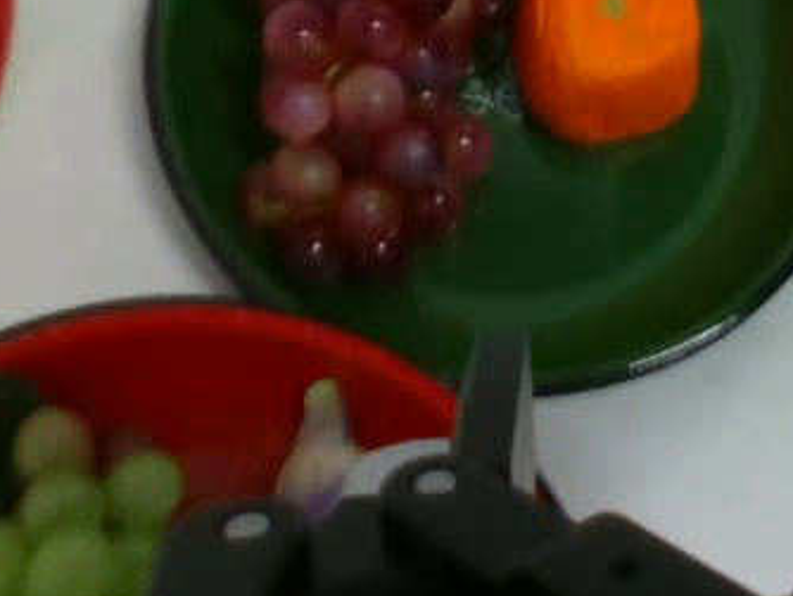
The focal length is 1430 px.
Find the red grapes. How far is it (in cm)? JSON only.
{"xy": [373, 13], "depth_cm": 40.6}
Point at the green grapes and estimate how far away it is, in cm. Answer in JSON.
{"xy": [53, 559], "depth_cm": 34.6}
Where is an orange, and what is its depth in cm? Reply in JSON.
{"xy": [611, 32], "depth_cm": 42.8}
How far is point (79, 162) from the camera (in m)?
0.455
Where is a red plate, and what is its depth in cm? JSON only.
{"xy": [205, 366], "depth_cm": 40.8}
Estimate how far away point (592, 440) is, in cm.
43.7
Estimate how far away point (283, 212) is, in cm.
42.4
